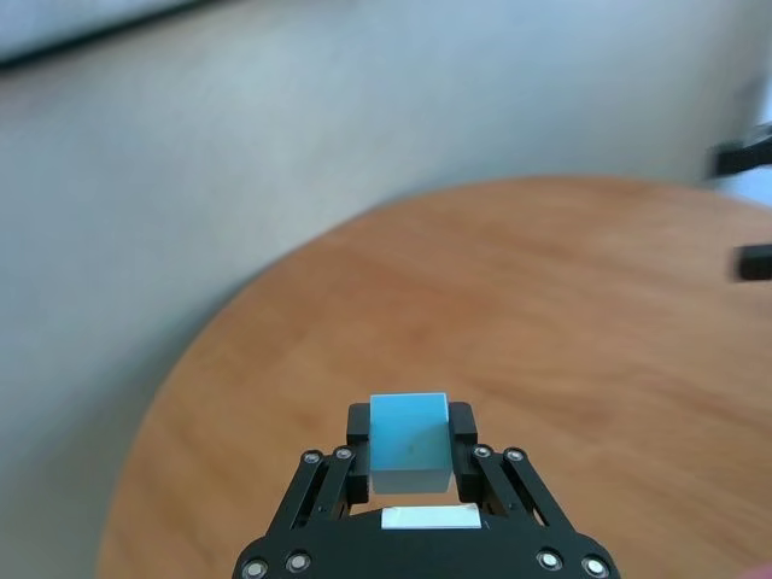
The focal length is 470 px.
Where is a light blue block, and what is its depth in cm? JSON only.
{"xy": [411, 461], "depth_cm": 16.1}
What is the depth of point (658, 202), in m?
0.448
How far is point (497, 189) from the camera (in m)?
0.524
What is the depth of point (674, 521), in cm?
24.9
